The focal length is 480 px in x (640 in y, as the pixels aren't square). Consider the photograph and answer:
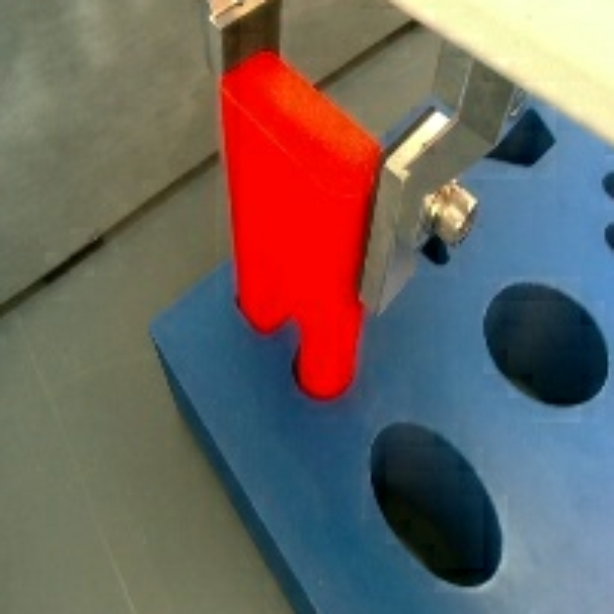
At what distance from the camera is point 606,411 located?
0.165m

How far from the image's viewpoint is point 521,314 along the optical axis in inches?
7.99

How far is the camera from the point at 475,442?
161mm

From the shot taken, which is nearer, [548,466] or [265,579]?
[548,466]

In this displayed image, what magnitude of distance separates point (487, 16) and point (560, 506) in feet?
0.416

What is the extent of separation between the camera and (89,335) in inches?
9.86

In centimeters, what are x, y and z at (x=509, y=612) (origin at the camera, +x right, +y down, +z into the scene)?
(5.6, 6.4, 13.5)

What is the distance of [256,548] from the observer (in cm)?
19.3

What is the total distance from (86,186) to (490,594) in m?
0.259

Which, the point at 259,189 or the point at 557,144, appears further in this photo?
the point at 557,144

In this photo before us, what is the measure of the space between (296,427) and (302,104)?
0.081 metres

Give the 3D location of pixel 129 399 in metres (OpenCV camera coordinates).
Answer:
(-0.088, 0.034, 0.230)

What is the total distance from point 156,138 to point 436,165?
0.774 feet

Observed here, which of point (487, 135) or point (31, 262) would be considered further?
point (31, 262)

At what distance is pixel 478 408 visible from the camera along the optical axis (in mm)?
166

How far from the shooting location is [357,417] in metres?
0.166

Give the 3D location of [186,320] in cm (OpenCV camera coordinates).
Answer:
(-4.9, 0.4, 19.0)

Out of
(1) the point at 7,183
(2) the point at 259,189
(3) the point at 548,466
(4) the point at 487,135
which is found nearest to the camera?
(4) the point at 487,135

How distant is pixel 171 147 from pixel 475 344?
8.32 inches

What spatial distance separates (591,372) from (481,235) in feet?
0.188

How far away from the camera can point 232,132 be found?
5.21 inches

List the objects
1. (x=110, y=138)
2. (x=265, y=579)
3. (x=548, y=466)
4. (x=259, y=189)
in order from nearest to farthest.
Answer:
(x=259, y=189), (x=548, y=466), (x=265, y=579), (x=110, y=138)

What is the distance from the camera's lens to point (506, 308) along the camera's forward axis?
0.655ft
